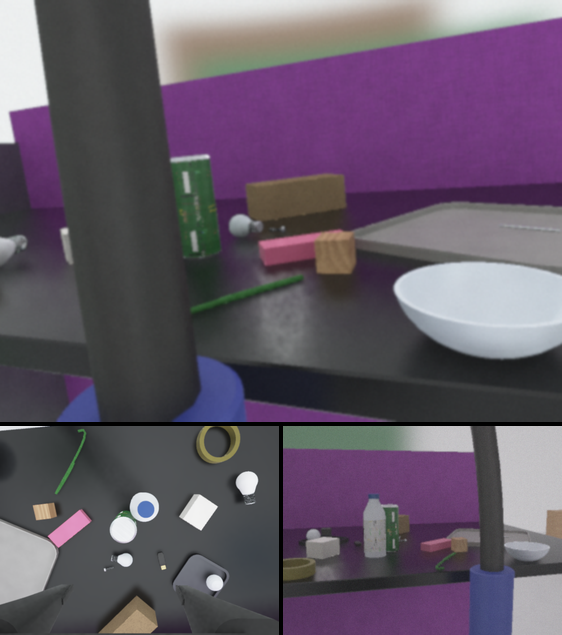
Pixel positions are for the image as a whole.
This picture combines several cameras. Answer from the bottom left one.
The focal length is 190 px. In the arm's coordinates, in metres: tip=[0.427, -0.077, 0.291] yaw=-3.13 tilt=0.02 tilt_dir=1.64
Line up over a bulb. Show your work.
Bulb: pixel (123, 559)
Where the gripper would land: (130, 523)
Error right in the image ≈ -0.020 m
Error up in the image ≈ -0.112 m
Image right, in the arm's axes = (cos(yaw), sin(yaw)) = (cos(-3.13), sin(-3.13)) = (-1.000, -0.012)
Image up, in the arm's axes = (-sin(yaw), cos(yaw)) = (0.012, -1.000)
Move = error right * image right + error up * image up = -0.020 * (-1.000, -0.012) + (-0.112) * (0.012, -1.000) = (0.019, 0.112) m
New position = tip + move = (0.427, -0.077) + (0.019, 0.112) = (0.446, 0.035) m
Length of the move = sqrt(0.019^2 + 0.112^2) = 0.114 m
Lined up to begin with (within 0.02 m)? 0.114 >= 0.02, so no
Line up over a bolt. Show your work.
Bolt: pixel (106, 569)
Where the gripper would land: (130, 523)
Error right in the image ≈ -0.069 m
Error up in the image ≈ -0.151 m
Image right, in the arm's axes = (cos(yaw), sin(yaw)) = (cos(-3.13), sin(-3.13)) = (-1.000, -0.012)
Image up, in the arm's axes = (-sin(yaw), cos(yaw)) = (0.012, -1.000)
Move = error right * image right + error up * image up = -0.069 * (-1.000, -0.012) + (-0.151) * (0.012, -1.000) = (0.067, 0.152) m
New position = tip + move = (0.427, -0.077) + (0.067, 0.152) = (0.494, 0.075) m
Length of the move = sqrt(0.067^2 + 0.152^2) = 0.166 m
Lined up to begin with (within 0.02 m)? 0.166 >= 0.02, so no
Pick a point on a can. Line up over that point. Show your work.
Can: pixel (124, 527)
Where the gripper would land: (130, 523)
Error right in the image ≈ -0.013 m
Error up in the image ≈ -0.009 m
Image right, in the arm's axes = (cos(yaw), sin(yaw)) = (cos(-3.13), sin(-3.13)) = (-1.000, -0.012)
Image up, in the arm's axes = (-sin(yaw), cos(yaw)) = (0.012, -1.000)
Move = error right * image right + error up * image up = -0.013 * (-1.000, -0.012) + (-0.009) * (0.012, -1.000) = (0.013, 0.009) m
New position = tip + move = (0.427, -0.077) + (0.013, 0.009) = (0.440, -0.068) m
Length of the move = sqrt(0.013^2 + 0.009^2) = 0.016 m
Lined up to begin with (within 0.02 m)? 0.016 < 0.02, so yes
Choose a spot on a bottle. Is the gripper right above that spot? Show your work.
Bottle: pixel (143, 506)
Where the gripper would land: (130, 523)
Error right in the image ≈ 0.022 m
Error up in the image ≈ 0.035 m
Image right, in the arm's axes = (cos(yaw), sin(yaw)) = (cos(-3.13), sin(-3.13)) = (-1.000, -0.012)
Image up, in the arm's axes = (-sin(yaw), cos(yaw)) = (0.012, -1.000)
Move = error right * image right + error up * image up = 0.022 * (-1.000, -0.012) + 0.035 * (0.012, -1.000) = (-0.022, -0.035) m
New position = tip + move = (0.427, -0.077) + (-0.022, -0.035) = (0.405, -0.112) m
Length of the move = sqrt((-0.022)^2 + (-0.035)^2) = 0.041 m
Lined up (within 0.02 m)? 0.041 >= 0.02, so no
